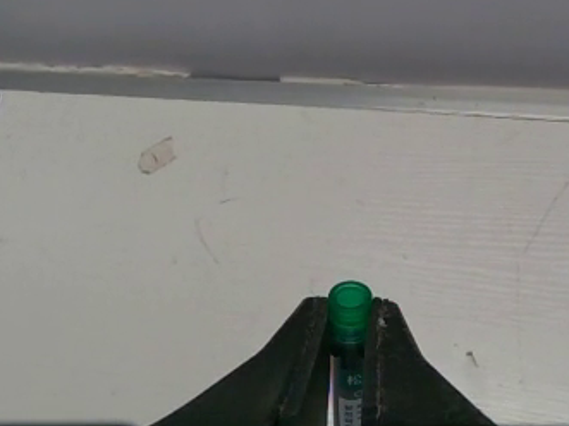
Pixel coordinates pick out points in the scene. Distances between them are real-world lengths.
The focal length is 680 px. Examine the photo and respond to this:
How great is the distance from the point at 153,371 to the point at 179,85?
226 millimetres

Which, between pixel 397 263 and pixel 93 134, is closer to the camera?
pixel 397 263

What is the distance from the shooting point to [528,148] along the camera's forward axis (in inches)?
16.98

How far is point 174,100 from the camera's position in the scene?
0.532 meters

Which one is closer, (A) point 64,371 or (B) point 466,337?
(B) point 466,337

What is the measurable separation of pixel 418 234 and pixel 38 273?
10.30 inches

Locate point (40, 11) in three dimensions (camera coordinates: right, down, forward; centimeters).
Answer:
(-17.8, -14.8, 52.9)

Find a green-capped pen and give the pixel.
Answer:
[349, 404]

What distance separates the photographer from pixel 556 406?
354 mm

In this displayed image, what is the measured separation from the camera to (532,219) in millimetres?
408

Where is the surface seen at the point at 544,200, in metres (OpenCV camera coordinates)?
(0.164, -0.008, 0.411)

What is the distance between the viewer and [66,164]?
1.730 ft

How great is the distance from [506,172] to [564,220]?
0.050 meters

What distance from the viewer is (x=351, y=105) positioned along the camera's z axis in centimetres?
48.9

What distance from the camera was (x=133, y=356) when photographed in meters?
0.438

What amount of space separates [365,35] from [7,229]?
0.289m

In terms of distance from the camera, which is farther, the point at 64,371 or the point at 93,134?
the point at 93,134

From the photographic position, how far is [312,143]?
0.480 m
